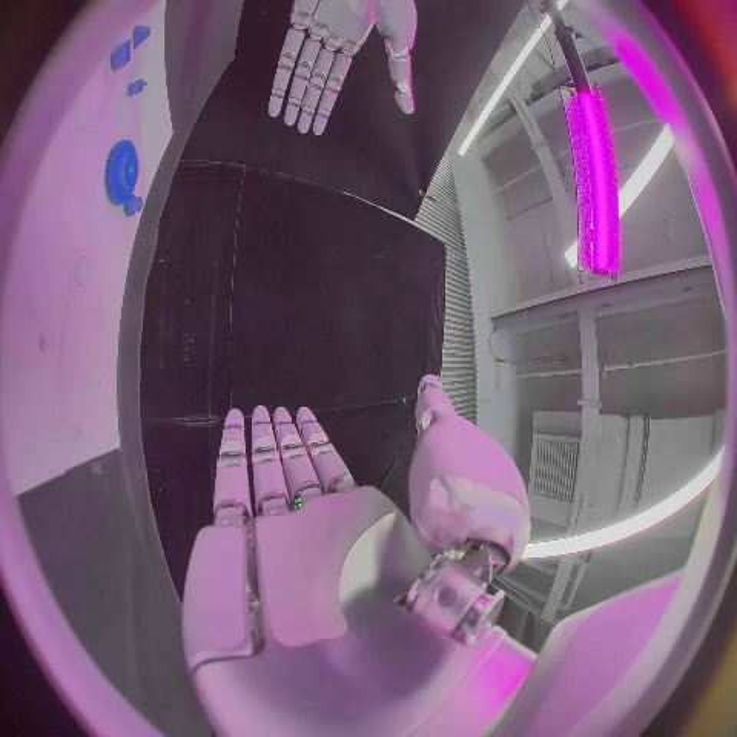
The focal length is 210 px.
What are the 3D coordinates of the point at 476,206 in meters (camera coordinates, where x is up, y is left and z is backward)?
(1.250, -1.117, -1.592)

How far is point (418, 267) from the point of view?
3.368 ft

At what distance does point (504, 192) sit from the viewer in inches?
69.48

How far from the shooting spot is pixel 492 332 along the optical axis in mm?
1483

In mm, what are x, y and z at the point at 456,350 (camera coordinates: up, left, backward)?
(88, -620, -1261)

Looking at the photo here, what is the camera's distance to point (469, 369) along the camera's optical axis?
4.307 feet

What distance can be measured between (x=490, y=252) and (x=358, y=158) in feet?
4.98

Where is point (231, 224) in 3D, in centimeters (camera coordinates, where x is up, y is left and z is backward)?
(37.8, 42.9, -54.4)

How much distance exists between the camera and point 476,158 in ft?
5.78

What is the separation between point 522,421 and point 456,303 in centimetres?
120.8

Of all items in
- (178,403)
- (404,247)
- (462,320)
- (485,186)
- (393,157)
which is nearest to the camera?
(178,403)

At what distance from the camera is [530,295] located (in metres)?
1.68

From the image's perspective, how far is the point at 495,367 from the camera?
4.811 feet

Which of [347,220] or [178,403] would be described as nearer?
[178,403]

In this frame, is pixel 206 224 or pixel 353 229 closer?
pixel 206 224

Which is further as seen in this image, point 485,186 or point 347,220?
point 485,186

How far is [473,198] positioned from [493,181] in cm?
80.0

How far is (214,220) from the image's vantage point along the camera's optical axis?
1.714 ft

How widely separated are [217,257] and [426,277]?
3.187 ft

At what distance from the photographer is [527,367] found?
1.62 meters

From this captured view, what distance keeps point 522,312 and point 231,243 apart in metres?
1.88

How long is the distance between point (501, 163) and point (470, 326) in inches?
77.98

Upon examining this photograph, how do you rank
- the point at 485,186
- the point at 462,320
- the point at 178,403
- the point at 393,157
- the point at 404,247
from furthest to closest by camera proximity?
the point at 485,186 > the point at 462,320 > the point at 404,247 > the point at 393,157 > the point at 178,403
